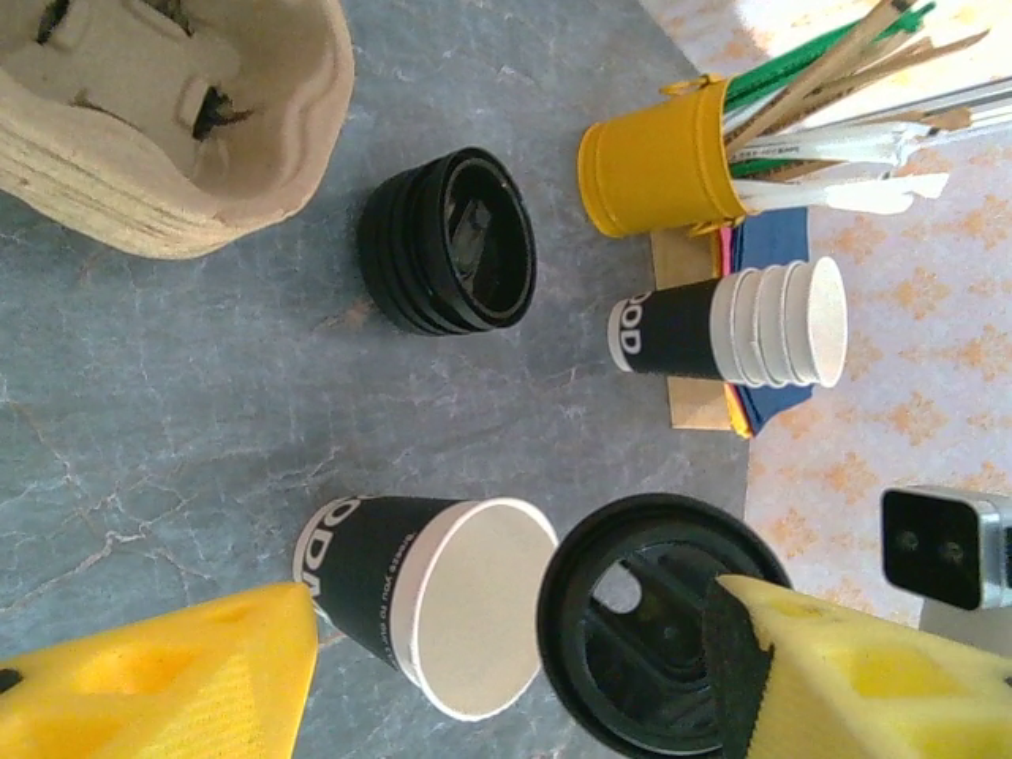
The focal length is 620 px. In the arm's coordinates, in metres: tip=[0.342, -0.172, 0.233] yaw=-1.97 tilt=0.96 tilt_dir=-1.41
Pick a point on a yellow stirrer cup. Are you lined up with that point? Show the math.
Yellow stirrer cup: at (657, 158)
Going straight down, the gripper lands at: (73, 479)
Error right in the image: about 0.330 m
Error up in the image: about 0.188 m
Image right, in the arm's axes = (cos(yaw), sin(yaw)) = (cos(-1.97), sin(-1.97)) = (-0.389, -0.921)
Image up, in the arm's axes = (-sin(yaw), cos(yaw)) = (0.921, -0.389)
Move = error right * image right + error up * image up = 0.330 * (-0.389, -0.921) + 0.188 * (0.921, -0.389) = (0.045, -0.377) m
Target = tip + move = (0.342, -0.172) + (0.045, -0.377) = (0.387, -0.549) m
Distance to move = sqrt(0.045^2 + (-0.377)^2) = 0.380 m
Lined up (within 0.02 m)? 0.380 >= 0.02, so no
